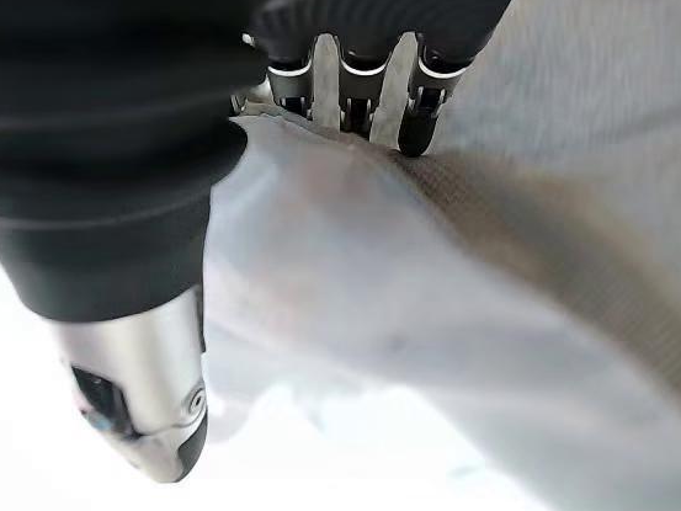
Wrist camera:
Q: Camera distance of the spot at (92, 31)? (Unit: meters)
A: Looks like 0.04 m.
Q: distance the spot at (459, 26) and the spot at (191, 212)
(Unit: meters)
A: Approximately 0.06 m.
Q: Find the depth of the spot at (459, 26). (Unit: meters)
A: About 0.08 m.
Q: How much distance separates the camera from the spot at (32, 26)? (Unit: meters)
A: It's 0.04 m away.
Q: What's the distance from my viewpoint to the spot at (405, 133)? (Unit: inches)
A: 6 in or so.
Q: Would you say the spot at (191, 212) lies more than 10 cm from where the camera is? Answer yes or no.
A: no
